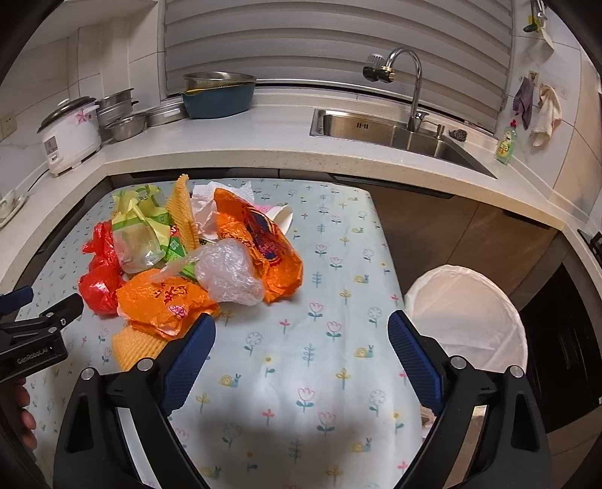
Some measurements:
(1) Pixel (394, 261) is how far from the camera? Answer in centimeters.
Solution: ~63 centimeters
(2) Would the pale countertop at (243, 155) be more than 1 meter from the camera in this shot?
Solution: no
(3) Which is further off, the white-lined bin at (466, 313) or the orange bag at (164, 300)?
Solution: the white-lined bin
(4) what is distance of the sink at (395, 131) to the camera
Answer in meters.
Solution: ~0.78 meters
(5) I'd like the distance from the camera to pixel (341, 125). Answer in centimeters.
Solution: ~80 centimeters
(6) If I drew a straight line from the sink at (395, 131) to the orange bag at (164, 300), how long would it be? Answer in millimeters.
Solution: ~936 millimeters
